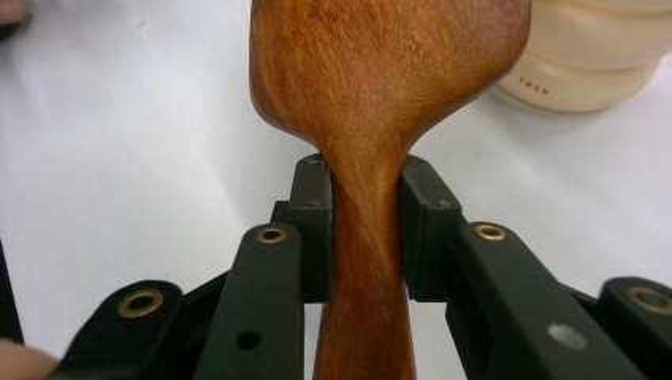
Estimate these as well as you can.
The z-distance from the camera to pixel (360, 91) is 8 centimetres.
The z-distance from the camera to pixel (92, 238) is 19 centimetres.
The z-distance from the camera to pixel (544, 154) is 20 centimetres.
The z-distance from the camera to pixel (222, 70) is 25 centimetres.
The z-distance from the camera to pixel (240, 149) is 21 centimetres.
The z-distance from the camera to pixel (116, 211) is 20 centimetres.
